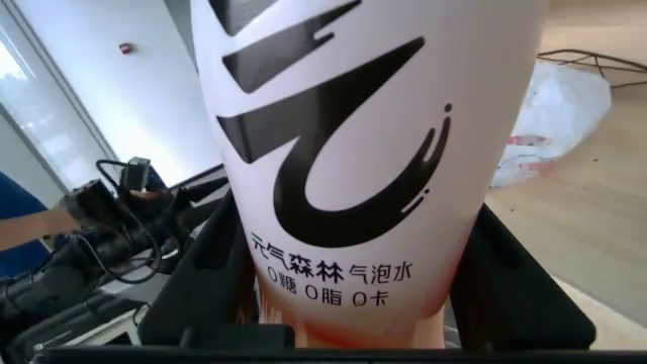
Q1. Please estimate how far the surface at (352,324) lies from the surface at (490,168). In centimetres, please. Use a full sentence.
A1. The surface at (352,324) and the surface at (490,168) are 4.8 cm apart.

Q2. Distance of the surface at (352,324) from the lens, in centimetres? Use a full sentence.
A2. The camera's distance to the surface at (352,324) comes out to 8.0 cm.

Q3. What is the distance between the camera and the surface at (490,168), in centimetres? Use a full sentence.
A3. The estimated depth of the surface at (490,168) from the camera is 6.9 cm.

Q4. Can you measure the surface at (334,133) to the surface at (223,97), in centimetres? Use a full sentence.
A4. The surface at (223,97) lies at a distance from the surface at (334,133) of about 2.2 cm.

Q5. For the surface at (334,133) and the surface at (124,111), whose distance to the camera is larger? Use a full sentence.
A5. In terms of distance to the camera, between the surface at (334,133) and the surface at (124,111) the larger belongs to the surface at (124,111).

